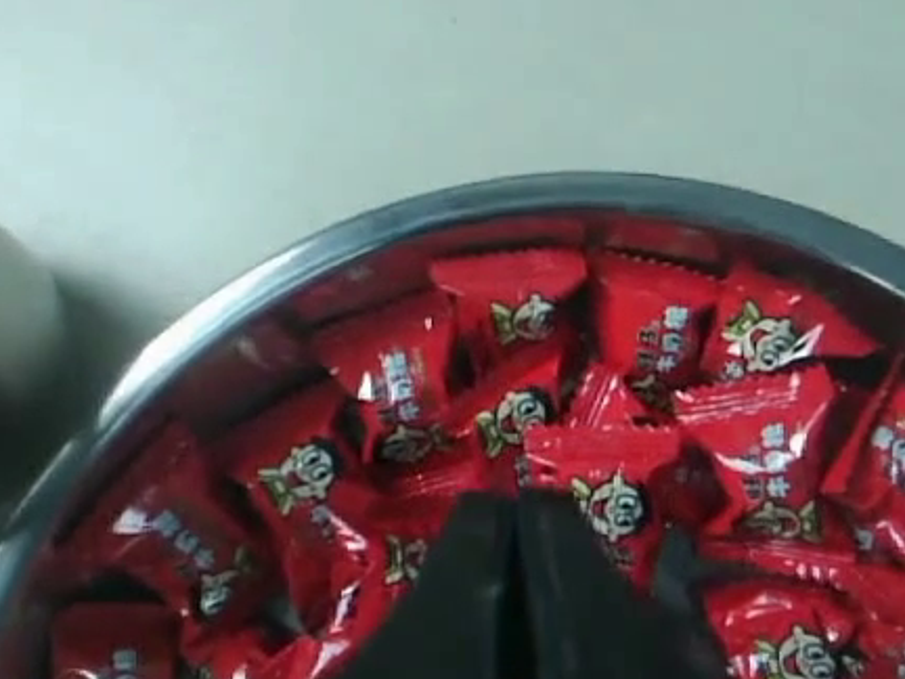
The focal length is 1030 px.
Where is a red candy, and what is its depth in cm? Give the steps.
Position in the image: (771, 323)
Edges: (715, 318), (852, 357)
Size in the image = √((852 − 715)² + (357 − 318)²) = 142 px
Physical size ≈ 2.6 cm
Depth = focal length × physical size ÷ size in the image = 1030 × 2.6 ÷ 142 = 18.9 cm
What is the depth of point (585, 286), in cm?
20.2
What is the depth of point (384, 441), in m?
0.205
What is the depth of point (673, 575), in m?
0.201
